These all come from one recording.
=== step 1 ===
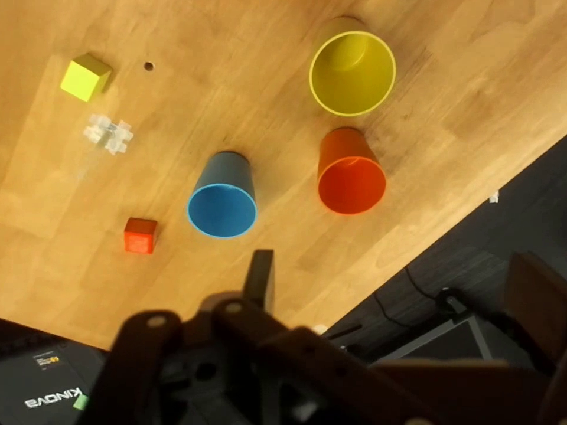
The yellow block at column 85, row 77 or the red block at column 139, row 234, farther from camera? red block
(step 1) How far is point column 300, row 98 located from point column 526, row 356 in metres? 1.707
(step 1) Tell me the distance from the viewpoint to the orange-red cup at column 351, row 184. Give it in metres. 0.507
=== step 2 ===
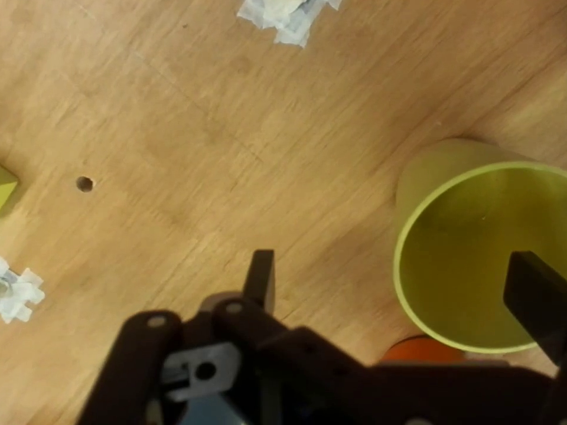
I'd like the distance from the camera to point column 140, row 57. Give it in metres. 0.222
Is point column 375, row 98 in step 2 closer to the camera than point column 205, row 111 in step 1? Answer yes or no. Yes.
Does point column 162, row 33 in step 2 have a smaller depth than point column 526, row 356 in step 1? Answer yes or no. Yes.
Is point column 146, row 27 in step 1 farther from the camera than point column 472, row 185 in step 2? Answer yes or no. Yes.
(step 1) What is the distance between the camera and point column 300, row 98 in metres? 0.485
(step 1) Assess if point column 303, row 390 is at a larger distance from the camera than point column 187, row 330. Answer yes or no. No.
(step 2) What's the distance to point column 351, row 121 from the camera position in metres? 0.220
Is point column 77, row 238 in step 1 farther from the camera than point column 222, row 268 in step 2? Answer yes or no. Yes.
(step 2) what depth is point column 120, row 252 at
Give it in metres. 0.268
